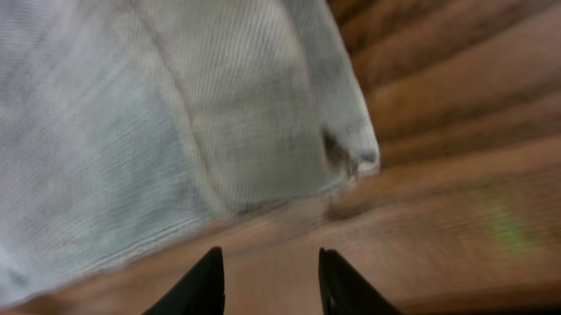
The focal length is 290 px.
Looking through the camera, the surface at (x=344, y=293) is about 65 millimeters away.
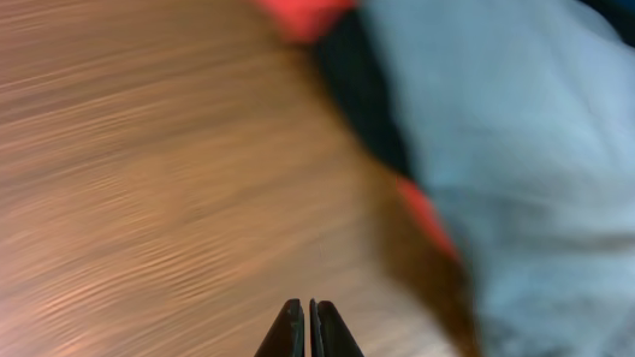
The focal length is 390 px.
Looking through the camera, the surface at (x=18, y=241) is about 225 millimeters away.
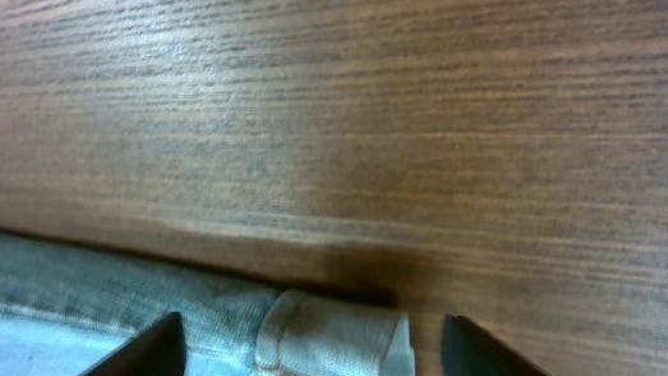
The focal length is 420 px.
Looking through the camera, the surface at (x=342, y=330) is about 101 millimeters away.
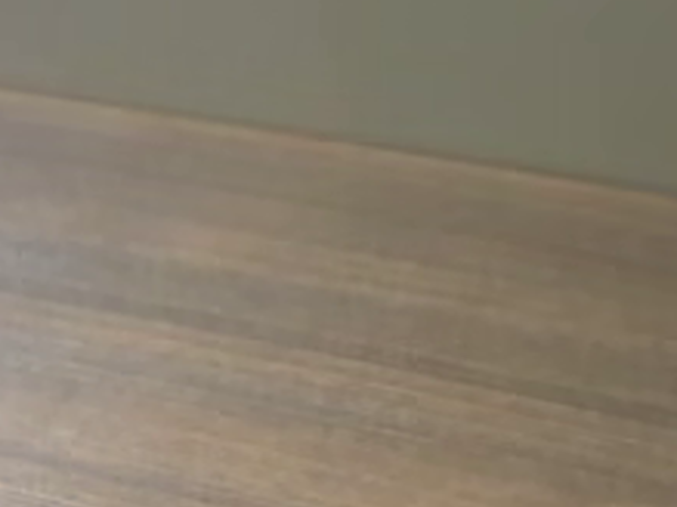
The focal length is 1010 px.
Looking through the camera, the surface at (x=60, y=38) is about 698 millimeters away.
